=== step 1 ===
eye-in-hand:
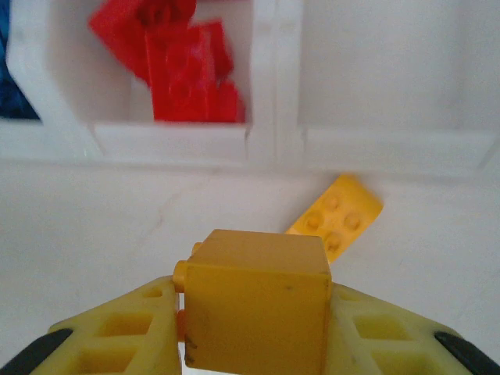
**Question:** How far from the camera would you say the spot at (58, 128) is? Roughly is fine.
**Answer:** 176 mm.

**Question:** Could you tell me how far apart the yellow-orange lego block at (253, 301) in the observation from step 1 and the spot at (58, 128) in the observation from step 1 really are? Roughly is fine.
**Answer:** 160 mm.

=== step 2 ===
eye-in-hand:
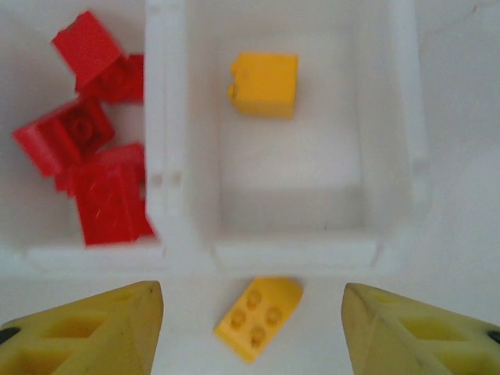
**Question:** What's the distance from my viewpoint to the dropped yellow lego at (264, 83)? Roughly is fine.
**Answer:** 189 mm.

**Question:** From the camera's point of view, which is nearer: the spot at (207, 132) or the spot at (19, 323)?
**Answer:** The spot at (19, 323).

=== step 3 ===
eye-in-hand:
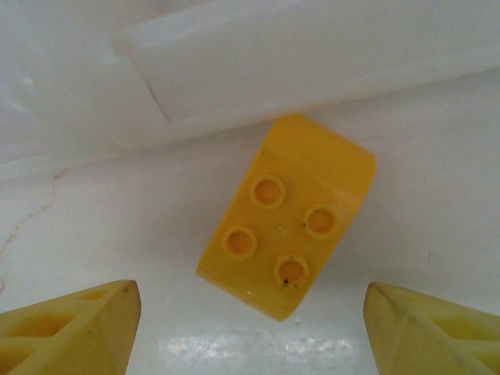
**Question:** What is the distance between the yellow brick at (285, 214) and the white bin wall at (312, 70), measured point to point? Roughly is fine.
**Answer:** 39 mm.

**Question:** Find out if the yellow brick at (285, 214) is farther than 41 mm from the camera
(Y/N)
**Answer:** Y.

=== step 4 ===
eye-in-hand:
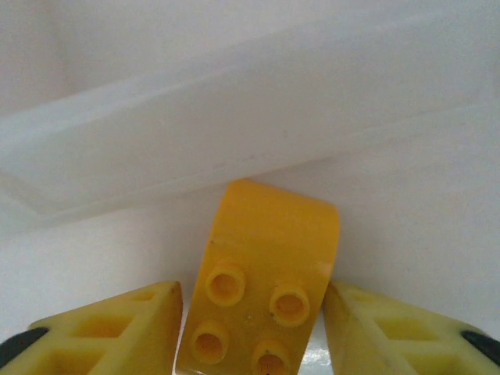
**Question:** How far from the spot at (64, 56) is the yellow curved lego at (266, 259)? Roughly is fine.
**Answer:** 82 mm.

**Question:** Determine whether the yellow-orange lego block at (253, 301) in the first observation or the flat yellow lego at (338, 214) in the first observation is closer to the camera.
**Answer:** The yellow-orange lego block.

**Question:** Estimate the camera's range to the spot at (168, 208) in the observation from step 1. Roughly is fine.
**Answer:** 216 mm.

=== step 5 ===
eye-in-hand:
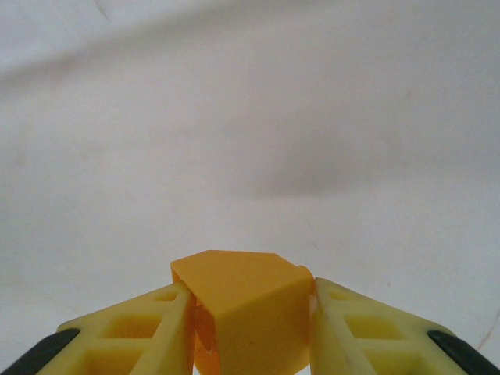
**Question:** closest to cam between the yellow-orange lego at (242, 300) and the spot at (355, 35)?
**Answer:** The yellow-orange lego at (242, 300).

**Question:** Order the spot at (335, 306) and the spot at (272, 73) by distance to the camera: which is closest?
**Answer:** The spot at (335, 306).

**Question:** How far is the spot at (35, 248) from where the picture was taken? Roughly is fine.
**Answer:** 189 mm.

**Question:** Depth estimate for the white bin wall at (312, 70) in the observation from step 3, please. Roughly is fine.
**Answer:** 61 mm.

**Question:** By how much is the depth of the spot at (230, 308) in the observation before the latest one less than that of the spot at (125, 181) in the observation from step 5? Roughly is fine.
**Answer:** 97 mm.

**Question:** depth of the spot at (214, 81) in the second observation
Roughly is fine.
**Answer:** 214 mm.

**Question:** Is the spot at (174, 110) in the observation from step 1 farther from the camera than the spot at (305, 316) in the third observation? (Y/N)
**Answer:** Y.

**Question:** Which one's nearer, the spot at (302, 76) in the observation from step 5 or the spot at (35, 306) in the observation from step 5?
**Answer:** The spot at (302, 76) in the observation from step 5.

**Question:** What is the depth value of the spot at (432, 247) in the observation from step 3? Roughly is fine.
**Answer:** 99 mm.

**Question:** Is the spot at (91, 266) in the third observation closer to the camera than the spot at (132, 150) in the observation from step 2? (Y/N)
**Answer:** Y.

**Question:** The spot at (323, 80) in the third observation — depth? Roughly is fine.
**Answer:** 63 mm.

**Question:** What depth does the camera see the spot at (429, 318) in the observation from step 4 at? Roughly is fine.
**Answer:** 69 mm.

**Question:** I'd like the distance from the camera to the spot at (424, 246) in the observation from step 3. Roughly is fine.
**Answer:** 99 mm.

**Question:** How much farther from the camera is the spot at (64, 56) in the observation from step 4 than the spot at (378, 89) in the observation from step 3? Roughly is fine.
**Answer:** 23 mm.

